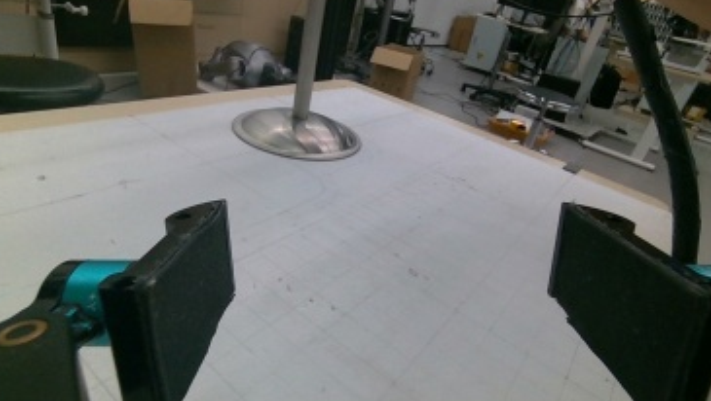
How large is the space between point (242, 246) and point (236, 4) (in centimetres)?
280.4

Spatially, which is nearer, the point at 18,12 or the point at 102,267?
the point at 102,267

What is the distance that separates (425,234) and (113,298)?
0.304 metres

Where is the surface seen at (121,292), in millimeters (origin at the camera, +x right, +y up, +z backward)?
(-34, -14, -61)

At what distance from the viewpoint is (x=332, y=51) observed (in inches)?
57.05

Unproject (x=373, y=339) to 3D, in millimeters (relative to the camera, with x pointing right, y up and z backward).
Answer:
(10, -79, -238)

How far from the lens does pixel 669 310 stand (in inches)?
2.61

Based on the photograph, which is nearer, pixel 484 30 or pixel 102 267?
pixel 102 267

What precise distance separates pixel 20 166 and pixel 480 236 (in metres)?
0.371

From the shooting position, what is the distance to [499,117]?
9.346 feet

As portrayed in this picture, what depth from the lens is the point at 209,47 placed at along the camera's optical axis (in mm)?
2672

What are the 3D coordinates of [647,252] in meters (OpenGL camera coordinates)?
(0.051, -0.009, -0.073)

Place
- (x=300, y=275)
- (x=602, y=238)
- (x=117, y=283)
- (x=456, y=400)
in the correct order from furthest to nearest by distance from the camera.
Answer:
(x=300, y=275)
(x=456, y=400)
(x=602, y=238)
(x=117, y=283)

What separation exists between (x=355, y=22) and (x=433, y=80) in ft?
2.756

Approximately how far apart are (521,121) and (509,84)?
0.973m

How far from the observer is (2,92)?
3.023 feet

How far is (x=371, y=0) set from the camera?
3.510 meters

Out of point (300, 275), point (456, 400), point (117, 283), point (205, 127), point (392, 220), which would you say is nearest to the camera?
point (117, 283)

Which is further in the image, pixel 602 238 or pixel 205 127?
pixel 205 127

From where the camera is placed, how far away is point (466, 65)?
3.874m

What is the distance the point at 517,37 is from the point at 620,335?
4.072 meters

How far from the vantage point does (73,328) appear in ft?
0.196

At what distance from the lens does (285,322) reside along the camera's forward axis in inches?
9.30
